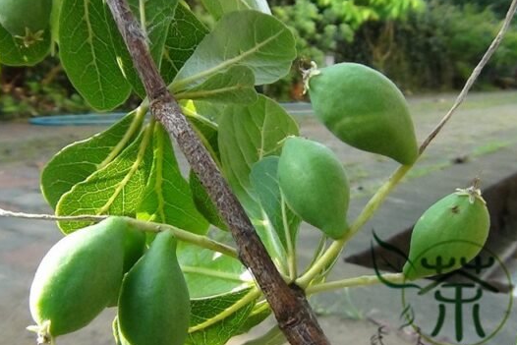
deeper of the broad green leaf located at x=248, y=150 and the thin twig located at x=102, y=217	The broad green leaf.
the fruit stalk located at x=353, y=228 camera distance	25 cm.
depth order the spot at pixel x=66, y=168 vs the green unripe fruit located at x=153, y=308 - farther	The spot at pixel x=66, y=168.
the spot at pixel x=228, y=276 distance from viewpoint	30 cm.
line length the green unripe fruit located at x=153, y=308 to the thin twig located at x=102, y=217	3 cm.
